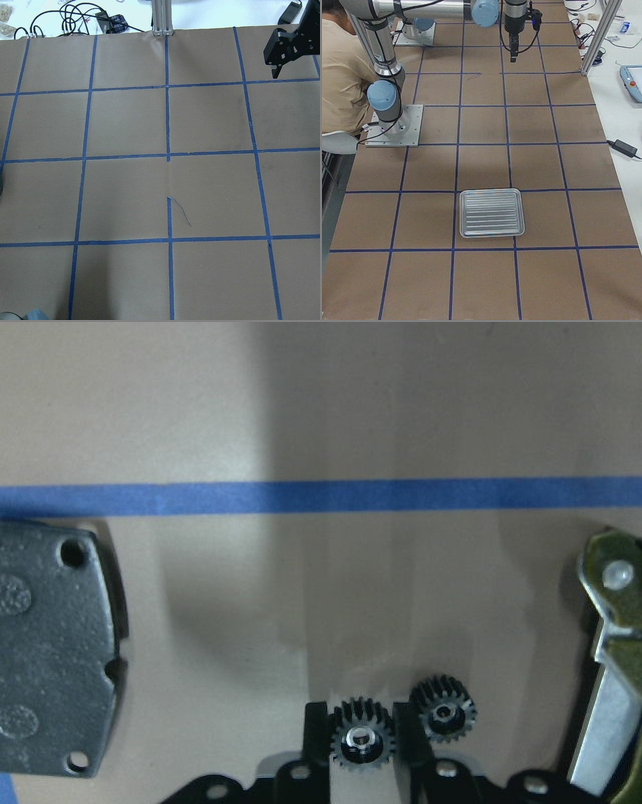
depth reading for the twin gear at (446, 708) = 16.5cm.
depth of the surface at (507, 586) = 15.8cm.
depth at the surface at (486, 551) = 15.4cm.
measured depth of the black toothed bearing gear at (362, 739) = 14.9cm.
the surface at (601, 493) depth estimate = 15.0cm.
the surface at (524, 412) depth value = 14.1cm.
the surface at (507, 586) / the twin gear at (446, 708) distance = 4.8cm.
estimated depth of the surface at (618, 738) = 16.4cm.
